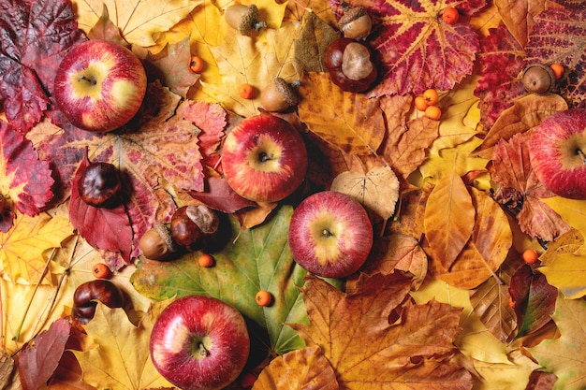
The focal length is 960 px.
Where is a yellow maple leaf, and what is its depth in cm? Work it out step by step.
Location: (249, 67)
Edge pixels: (204, 100), (300, 29)
Size in the image = sqrt((300 - 204)**2 + (100 - 29)**2) = 119 px
Real size ~ 9.2 cm
Distance = focal length * real size / size in the image = 960 * 9.2 / 119 = 74.2 cm
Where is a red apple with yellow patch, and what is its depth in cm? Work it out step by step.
Location: (99, 85)
Edge pixels: (65, 116), (135, 55)
Size in the image = sqrt((135 - 65)**2 + (116 - 55)**2) = 93 px
Real size ~ 6.9 cm
Distance = focal length * real size / size in the image = 960 * 6.9 / 93 = 71.2 cm
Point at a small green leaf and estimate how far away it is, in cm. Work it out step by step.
Location: (240, 279)
Edge pixels: (137, 266), (300, 286)
Size in the image = sqrt((300 - 137)**2 + (286 - 266)**2) = 164 px
Real size ~ 12.7 cm
Distance = focal length * real size / size in the image = 960 * 12.7 / 164 = 74.3 cm
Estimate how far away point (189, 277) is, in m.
0.74
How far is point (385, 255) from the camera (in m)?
0.73
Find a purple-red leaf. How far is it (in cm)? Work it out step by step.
Location: (100, 222)
Edge pixels: (71, 186), (129, 262)
Size in the image = sqrt((129 - 71)**2 + (262 - 186)**2) = 96 px
Real size ~ 7.4 cm
Distance = focal length * real size / size in the image = 960 * 7.4 / 96 = 74.0 cm
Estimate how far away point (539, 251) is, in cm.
73.4
